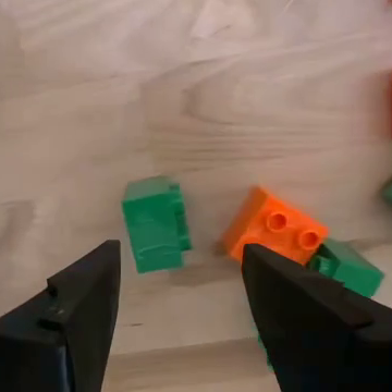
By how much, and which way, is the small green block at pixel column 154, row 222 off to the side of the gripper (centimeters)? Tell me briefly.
Roughly 0.8 cm left for the small green block at pixel column 154, row 222.
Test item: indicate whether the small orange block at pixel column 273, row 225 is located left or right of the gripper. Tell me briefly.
Right, no doubt.
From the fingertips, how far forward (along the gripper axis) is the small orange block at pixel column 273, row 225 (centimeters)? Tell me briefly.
About 4.7 cm.
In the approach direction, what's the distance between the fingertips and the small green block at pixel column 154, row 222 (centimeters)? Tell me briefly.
Roughly 3.3 cm.
